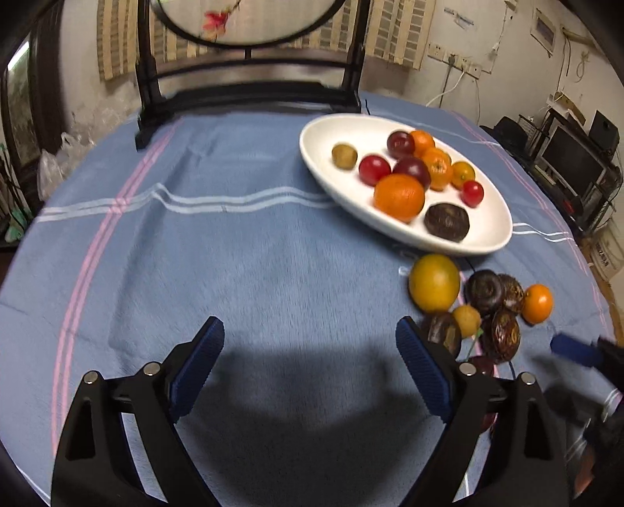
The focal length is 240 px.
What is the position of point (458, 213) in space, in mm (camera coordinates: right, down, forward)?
(133, -38, 181)

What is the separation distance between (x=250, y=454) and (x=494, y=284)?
0.659ft

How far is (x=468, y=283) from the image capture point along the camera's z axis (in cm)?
16.3

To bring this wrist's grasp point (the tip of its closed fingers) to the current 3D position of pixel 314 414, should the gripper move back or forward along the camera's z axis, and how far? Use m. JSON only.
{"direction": "back", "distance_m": 0.021}

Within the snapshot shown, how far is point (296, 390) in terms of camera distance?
4.61 inches

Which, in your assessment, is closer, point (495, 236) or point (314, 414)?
point (314, 414)

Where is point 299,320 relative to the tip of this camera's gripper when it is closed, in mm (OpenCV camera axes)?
(-6, 5, 13)

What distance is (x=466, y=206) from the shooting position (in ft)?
0.785

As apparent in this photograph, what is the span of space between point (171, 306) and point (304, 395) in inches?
3.93

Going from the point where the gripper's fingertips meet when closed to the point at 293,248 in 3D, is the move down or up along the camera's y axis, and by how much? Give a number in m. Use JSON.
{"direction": "up", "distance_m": 0.041}

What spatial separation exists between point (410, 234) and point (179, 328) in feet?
0.527

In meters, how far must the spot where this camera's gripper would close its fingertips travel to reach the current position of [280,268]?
0.048

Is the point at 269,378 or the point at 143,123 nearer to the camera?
the point at 269,378

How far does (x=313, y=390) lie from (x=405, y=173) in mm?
193

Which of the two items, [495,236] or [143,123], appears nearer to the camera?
[495,236]

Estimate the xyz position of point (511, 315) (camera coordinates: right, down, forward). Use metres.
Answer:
(0.155, 0.045, 0.131)

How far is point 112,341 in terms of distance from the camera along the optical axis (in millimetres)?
108

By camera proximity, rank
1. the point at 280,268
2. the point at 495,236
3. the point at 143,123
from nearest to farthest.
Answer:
the point at 280,268
the point at 495,236
the point at 143,123

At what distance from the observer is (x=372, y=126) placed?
29.7cm

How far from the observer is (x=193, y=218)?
7.34 inches

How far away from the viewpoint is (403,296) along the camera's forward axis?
16.1 cm

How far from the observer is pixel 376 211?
155mm

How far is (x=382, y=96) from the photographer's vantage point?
504 mm

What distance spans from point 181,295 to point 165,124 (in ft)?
1.163

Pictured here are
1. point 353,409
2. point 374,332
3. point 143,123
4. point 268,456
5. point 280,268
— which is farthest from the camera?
point 143,123

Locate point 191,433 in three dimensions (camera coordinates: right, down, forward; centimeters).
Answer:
(-6.4, 9.6, 9.2)

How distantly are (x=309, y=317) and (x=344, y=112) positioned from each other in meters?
0.363
